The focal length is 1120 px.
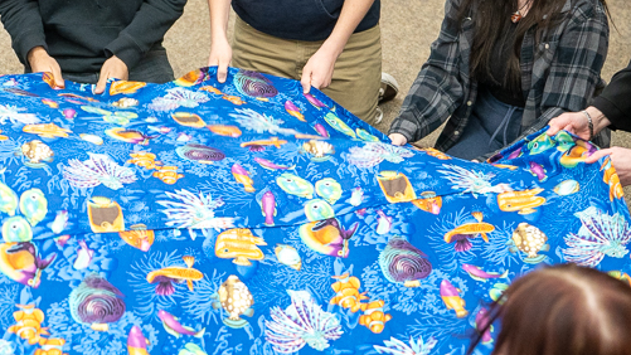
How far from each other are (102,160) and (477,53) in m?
1.05

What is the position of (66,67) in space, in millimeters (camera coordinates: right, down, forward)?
(-663, -294, 2931)

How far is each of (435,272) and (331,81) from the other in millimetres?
1072

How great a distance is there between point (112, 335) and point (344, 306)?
406mm

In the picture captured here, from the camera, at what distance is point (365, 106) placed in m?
3.14

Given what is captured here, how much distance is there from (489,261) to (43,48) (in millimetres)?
1336

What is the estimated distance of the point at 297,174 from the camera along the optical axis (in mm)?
2149

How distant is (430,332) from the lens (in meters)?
1.97

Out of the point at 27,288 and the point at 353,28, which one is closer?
the point at 27,288

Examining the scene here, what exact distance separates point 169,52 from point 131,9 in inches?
44.7

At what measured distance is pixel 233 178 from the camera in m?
2.09

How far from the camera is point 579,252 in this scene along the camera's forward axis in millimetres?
2138

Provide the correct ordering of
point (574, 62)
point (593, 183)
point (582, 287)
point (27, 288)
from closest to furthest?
point (582, 287) → point (27, 288) → point (593, 183) → point (574, 62)

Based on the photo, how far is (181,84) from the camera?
103 inches

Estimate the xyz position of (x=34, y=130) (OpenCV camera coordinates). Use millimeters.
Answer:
(-555, -93, 2175)

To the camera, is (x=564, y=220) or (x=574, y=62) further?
(x=574, y=62)

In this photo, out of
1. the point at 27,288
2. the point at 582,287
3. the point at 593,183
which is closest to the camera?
the point at 582,287

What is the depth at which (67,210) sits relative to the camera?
1.97 meters

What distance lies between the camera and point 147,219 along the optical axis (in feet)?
6.50

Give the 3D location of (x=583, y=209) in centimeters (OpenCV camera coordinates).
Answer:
(50, 6, 219)

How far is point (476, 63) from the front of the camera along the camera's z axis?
275 cm

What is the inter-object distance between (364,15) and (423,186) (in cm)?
88

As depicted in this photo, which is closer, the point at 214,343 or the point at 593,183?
the point at 214,343
